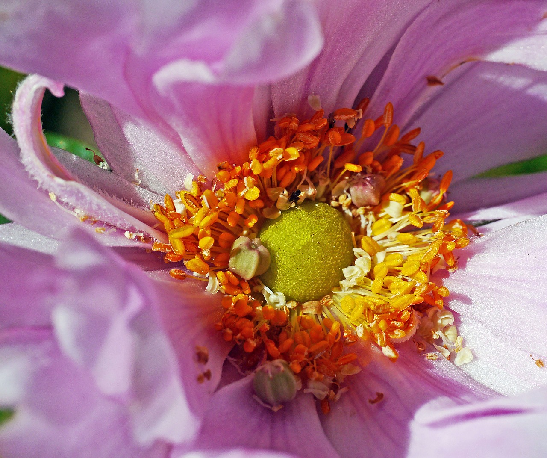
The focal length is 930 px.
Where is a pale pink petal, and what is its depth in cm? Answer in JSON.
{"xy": [59, 173], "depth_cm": 6.8}
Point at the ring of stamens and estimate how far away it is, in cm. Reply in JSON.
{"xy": [377, 248], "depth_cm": 7.9}
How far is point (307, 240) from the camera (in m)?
0.076
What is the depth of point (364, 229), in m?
0.080
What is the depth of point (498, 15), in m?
0.073
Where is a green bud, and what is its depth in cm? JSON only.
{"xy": [275, 383], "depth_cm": 6.9}
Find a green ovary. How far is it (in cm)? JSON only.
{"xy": [307, 250], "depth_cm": 7.6}
